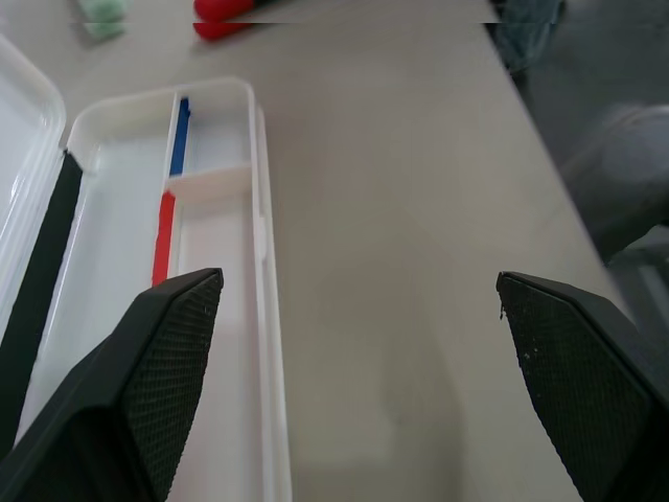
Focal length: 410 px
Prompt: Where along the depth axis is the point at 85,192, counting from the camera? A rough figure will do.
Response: 18 centimetres

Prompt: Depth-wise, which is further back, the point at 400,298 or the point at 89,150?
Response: The point at 89,150

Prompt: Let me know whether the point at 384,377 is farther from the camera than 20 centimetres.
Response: Nope

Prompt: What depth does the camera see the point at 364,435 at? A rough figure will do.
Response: 12 centimetres

